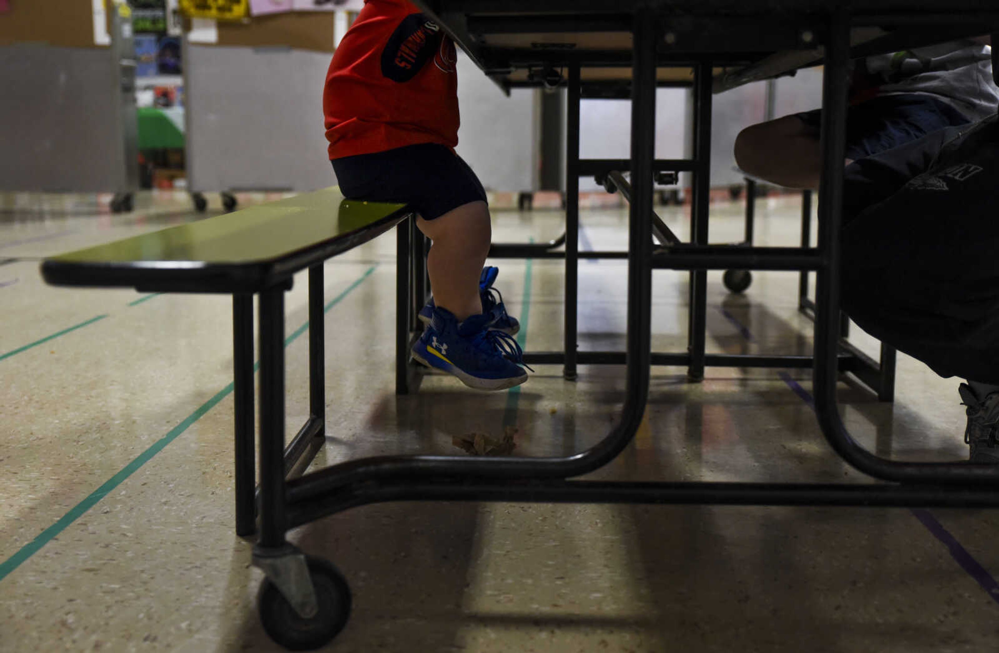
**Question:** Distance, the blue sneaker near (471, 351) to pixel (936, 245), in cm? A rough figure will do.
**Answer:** approx 72 centimeters

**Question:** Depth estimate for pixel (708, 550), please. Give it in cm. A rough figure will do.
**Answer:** It's 178 centimeters away.

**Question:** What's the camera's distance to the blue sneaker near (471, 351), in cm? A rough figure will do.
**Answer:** Approximately 216 centimeters.

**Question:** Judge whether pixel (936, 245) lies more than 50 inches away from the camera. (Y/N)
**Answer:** Y.

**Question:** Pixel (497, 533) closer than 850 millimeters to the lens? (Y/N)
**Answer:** N.

